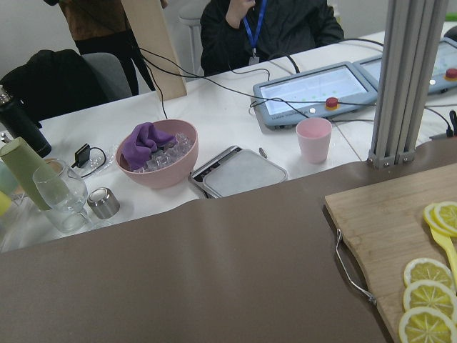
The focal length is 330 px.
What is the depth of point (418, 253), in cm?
42.8
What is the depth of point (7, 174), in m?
0.764
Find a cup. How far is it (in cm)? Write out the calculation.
Pixel: (313, 130)
Edges: (313, 118), (313, 163)
Apparent span = 163 − 118 = 45 px
True span ≈ 10.0 cm
Distance from the camera = focal length × true span ÷ apparent span = 330 × 10.0 ÷ 45 = 73.3 cm
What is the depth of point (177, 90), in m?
1.093
